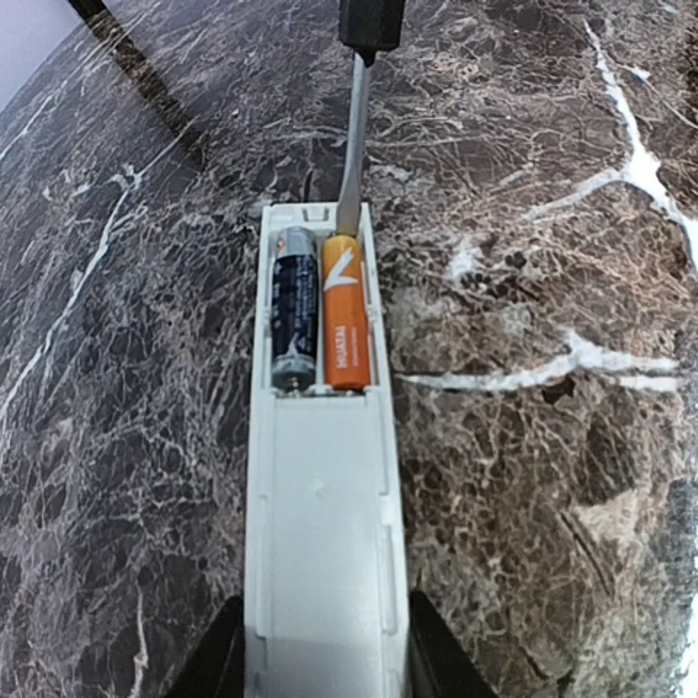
Quick check: fingertips to the screwdriver seen at x=368, y=22, along the approach axis, how far? (Unit: metres) Round it. Number only.

0.04

End effector frame, image vertical: up or down toward the screwdriver seen at x=368, y=22?

up

